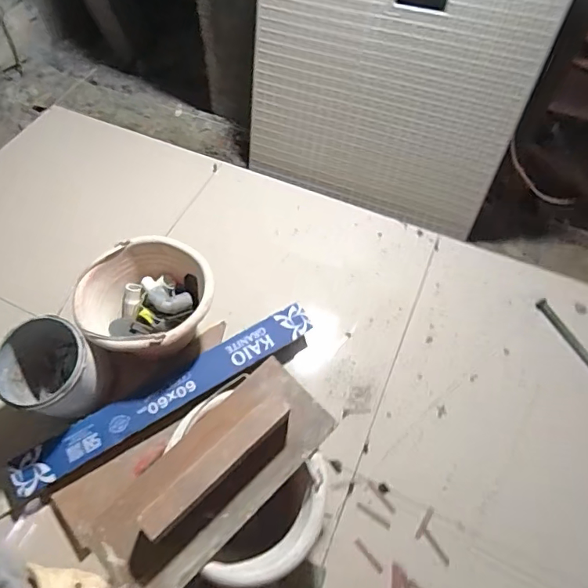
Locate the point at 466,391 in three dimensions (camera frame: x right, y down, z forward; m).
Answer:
(0.328, 0.182, 0.973)

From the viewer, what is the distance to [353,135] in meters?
1.133

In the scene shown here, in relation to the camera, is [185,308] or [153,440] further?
[185,308]

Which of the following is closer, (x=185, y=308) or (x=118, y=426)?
(x=118, y=426)

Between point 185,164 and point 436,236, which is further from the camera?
point 185,164

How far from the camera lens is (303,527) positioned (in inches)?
28.01

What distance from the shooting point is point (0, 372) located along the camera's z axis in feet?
2.675

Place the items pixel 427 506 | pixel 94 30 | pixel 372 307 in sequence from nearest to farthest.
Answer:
pixel 427 506 < pixel 372 307 < pixel 94 30

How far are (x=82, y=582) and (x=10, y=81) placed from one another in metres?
1.276

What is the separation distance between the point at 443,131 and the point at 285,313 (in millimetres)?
513

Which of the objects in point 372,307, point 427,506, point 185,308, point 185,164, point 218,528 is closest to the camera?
point 218,528

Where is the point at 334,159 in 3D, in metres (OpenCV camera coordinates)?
(0.100, -0.339, 1.193)

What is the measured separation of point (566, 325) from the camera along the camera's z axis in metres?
1.035

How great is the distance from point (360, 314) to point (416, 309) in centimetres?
11.8

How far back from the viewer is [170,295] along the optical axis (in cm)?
98.0

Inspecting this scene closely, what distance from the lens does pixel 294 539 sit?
713 millimetres

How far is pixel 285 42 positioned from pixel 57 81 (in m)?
0.803

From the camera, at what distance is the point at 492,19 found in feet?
2.789

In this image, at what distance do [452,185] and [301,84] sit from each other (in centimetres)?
41.6

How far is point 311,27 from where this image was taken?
3.284ft

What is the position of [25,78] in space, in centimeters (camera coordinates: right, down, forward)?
(-82.0, -65.8, 138.2)

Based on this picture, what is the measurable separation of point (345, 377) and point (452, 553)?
331 millimetres

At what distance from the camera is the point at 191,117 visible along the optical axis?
4.587 feet
